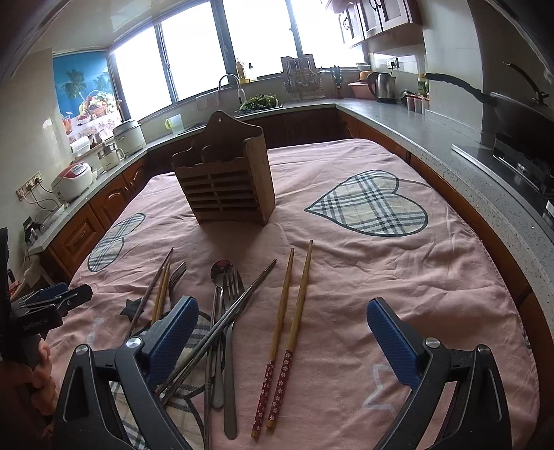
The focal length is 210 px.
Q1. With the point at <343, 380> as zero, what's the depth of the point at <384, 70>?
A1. about 104.9 centimetres

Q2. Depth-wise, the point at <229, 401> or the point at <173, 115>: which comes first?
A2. the point at <229, 401>

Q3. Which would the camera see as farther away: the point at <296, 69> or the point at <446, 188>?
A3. the point at <296, 69>

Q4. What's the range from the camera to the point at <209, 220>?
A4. about 37.9 centimetres

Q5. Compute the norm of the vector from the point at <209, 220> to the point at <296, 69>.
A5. about 157.9 centimetres

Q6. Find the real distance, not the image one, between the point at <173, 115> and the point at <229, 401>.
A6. about 225.9 centimetres

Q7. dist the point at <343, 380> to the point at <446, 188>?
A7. about 38.7 centimetres

